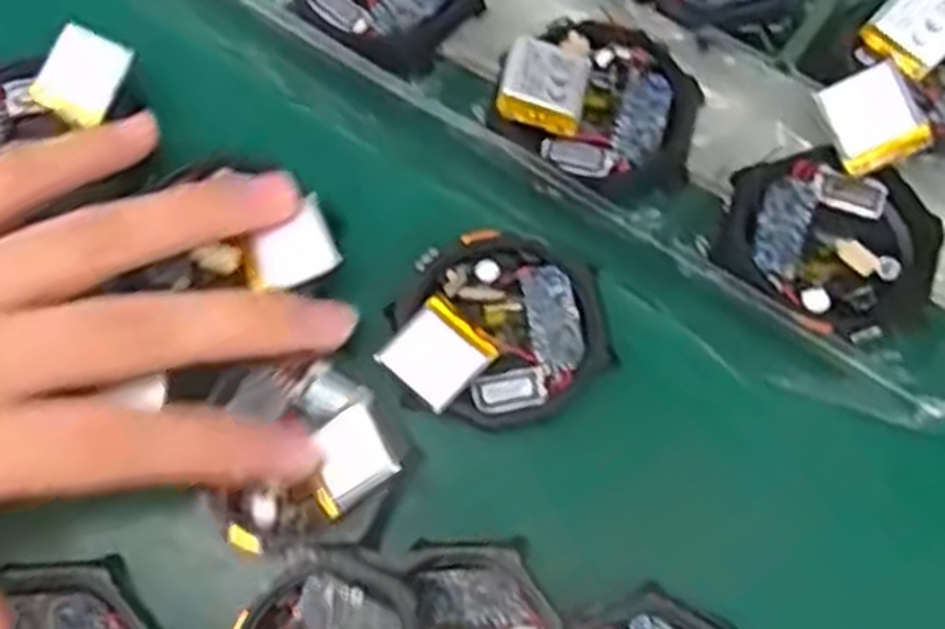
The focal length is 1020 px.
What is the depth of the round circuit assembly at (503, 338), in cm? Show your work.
Edges: (375, 354), (614, 354)
Physical size ≈ 6.0 cm
Size in the image = 614 - 375 = 239 px
Depth = focal length * physical size / size in the image = 1020 * 6.0 / 239 = 25.6 cm
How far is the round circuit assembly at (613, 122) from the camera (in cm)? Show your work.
Edges: (502, 59), (688, 156)
Physical size ≈ 5.4 cm
Size in the image = sqrt((688 - 502)^2 + (156 - 59)^2) = 210 px
Depth = focal length * physical size / size in the image = 1020 * 5.4 / 210 = 26.2 cm
